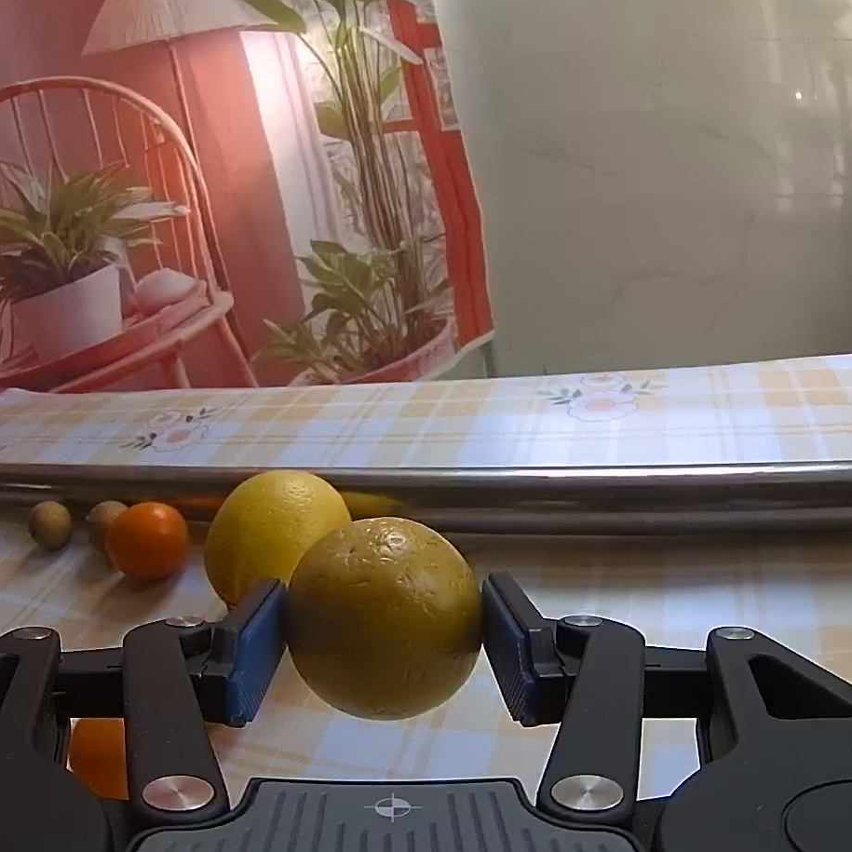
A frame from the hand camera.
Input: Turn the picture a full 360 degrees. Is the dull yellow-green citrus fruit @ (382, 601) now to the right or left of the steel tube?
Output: left
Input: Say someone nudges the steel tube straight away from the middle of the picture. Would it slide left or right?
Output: right
